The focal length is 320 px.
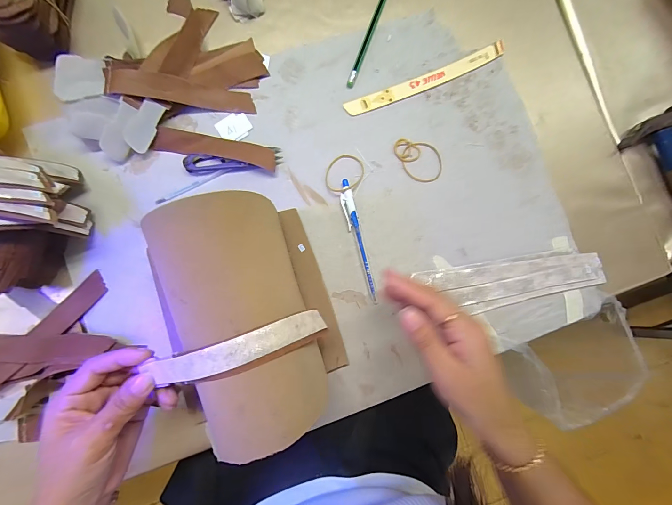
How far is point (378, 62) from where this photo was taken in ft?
1.220

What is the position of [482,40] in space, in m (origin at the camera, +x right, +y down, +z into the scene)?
(0.175, -0.253, 0.382)

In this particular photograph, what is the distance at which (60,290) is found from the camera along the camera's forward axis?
1.098ft

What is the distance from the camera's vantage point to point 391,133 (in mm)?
366

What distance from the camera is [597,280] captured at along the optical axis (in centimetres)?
36.2

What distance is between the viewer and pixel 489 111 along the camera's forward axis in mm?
376

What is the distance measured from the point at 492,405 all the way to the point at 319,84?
0.360m

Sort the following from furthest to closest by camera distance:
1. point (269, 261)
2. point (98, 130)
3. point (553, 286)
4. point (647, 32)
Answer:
point (647, 32)
point (553, 286)
point (98, 130)
point (269, 261)

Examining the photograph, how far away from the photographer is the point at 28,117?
1.140 ft

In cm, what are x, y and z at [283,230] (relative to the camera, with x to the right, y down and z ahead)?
(-5.5, -2.3, 33.3)

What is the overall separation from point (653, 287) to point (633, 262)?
39.35 inches

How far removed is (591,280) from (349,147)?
310mm

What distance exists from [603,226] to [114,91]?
0.559m

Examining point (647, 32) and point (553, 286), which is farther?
point (647, 32)

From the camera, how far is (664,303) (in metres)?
1.071

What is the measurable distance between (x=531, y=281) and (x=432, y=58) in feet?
0.920

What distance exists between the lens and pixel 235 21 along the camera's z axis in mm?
363

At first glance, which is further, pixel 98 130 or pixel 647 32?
pixel 647 32

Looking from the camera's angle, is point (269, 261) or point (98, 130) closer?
point (269, 261)

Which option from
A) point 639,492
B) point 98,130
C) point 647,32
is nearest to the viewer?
point 98,130

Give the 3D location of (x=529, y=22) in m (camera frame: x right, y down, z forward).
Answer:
(0.235, -0.280, 0.389)

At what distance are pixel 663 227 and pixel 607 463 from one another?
4.018ft

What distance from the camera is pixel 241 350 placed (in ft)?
0.697
